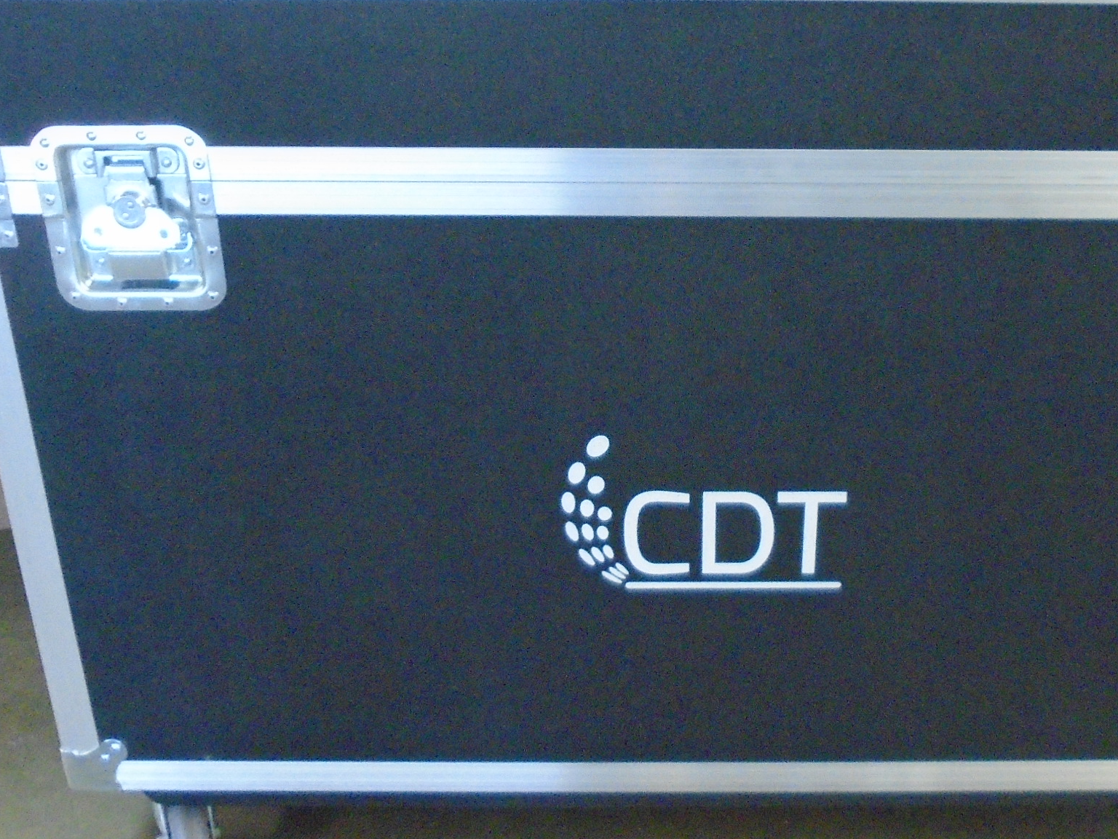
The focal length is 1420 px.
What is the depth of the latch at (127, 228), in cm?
91.8
